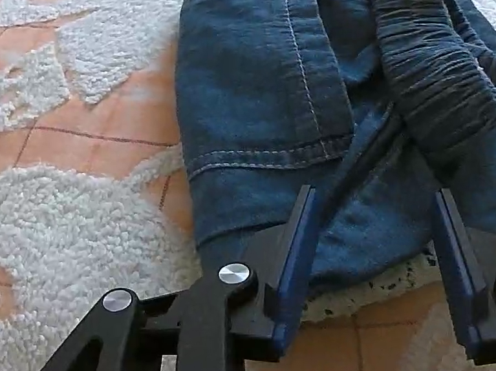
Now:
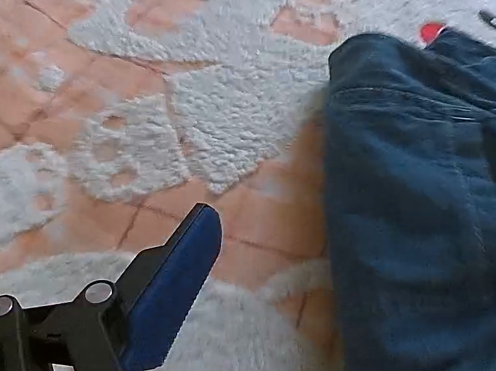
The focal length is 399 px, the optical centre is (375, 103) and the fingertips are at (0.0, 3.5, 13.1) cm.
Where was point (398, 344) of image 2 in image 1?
[236, 202]
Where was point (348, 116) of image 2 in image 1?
[192, 10]
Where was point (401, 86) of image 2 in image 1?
out of view
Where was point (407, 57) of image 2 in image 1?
out of view
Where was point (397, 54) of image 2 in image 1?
out of view
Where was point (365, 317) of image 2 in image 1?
[205, 179]
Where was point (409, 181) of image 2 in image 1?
[242, 47]
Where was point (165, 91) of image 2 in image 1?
[55, 39]
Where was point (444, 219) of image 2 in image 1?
[275, 77]
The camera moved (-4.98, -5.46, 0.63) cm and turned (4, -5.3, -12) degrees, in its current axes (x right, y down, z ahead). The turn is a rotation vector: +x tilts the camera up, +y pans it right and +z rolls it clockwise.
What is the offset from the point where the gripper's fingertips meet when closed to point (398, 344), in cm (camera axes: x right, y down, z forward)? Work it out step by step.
Same point in image 1: (236, 202)
Lens distortion: too large to triangulate
Depth by eye ≈ 11.4 cm
Right of the camera ≈ 0.8 cm
Down from the camera ≈ 8.0 cm
From the fingertips = (right, down, depth) − fingertips = (0.8, 8.0, 11.4) − (0.0, 3.5, 13.1) = (0.8, 4.5, -1.7) cm
Between the fingers? no
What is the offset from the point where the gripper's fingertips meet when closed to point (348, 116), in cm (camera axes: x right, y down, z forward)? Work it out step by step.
Same point in image 1: (192, 10)
Lens distortion: too large to triangulate
Depth by eye ≈ 17.7 cm
Right of the camera = (x − centre x) × depth ÷ focal length = (348 − 375) × 17.7 ÷ 399 = -1.2 cm
Down from the camera = (y − centre y) × depth ÷ focal length = (116 − 103) × 17.7 ÷ 399 = 0.6 cm
From the fingertips = (right, down, depth) − fingertips = (-1.2, 0.6, 17.7) − (0.0, 3.5, 13.1) = (-1.2, -2.9, 4.6) cm
Between the fingers? no
